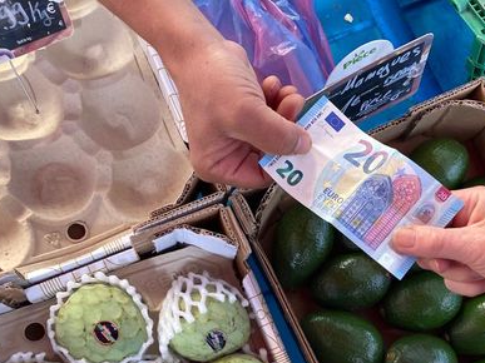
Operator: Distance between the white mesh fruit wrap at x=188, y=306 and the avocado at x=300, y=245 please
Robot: approx. 15.2 cm
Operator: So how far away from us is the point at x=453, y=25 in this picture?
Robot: approx. 118.0 cm
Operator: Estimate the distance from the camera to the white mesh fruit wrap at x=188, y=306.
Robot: approx. 84.2 cm
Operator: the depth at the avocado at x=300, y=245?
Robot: approx. 95.4 cm
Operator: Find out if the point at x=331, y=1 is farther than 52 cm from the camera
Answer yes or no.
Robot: yes
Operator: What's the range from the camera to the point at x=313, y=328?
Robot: approx. 95.3 cm
